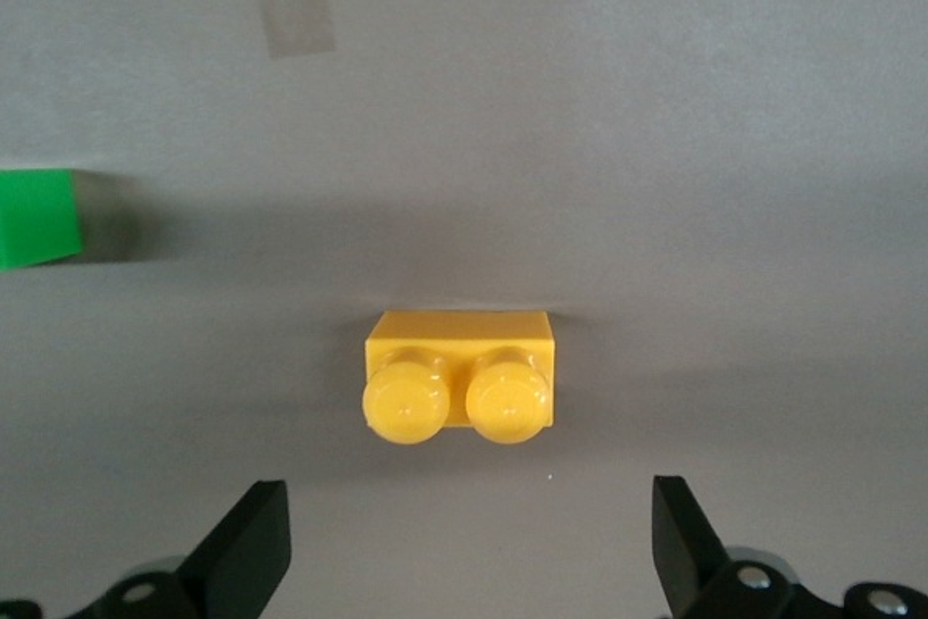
lateral and vertical gripper move to the green two-stud brick at (x=40, y=227)	Left 5.8 inches and up 2.7 inches
TCP correction for the small yellow-orange two-stud plastic block at (x=441, y=369)	Left 0.5 inches and up 0.9 inches
gripper advance to level with the green two-stud brick at (x=40, y=227)	1.8 inches
